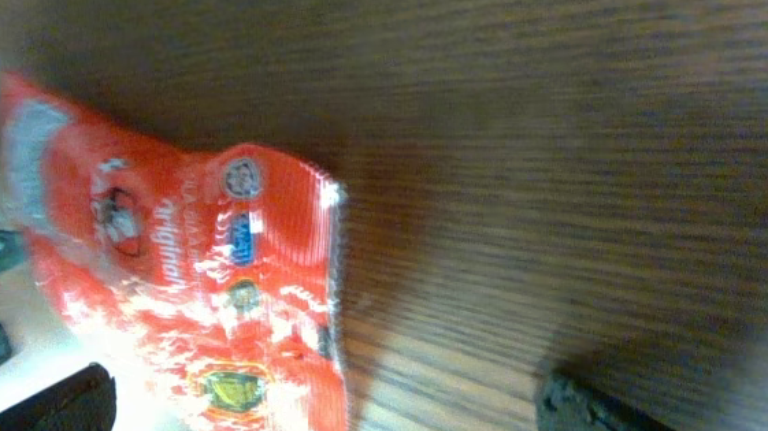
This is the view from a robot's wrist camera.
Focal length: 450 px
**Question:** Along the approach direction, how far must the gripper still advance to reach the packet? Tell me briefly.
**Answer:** 1.4 in more.

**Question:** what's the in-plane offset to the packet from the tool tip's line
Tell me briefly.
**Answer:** Move 1.5 in to the left and 0.8 in up.

